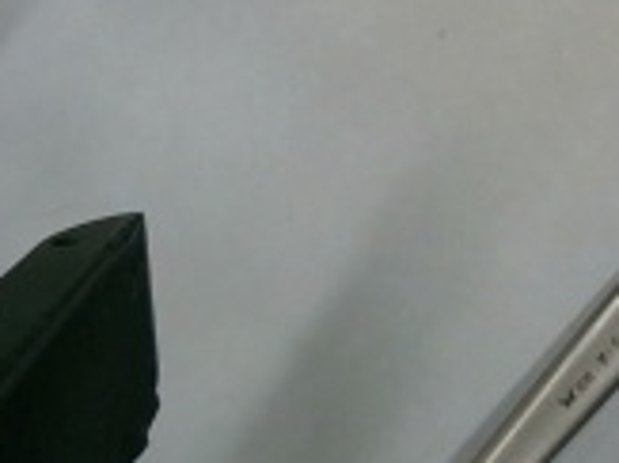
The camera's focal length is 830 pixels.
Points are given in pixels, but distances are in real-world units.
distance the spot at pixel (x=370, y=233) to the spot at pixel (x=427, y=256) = 0.012 meters
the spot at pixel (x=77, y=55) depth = 0.172 meters
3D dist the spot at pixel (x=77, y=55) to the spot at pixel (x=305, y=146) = 0.050 meters
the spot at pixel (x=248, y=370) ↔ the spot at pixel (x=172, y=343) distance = 0.015 meters
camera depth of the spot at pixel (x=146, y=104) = 0.170 meters
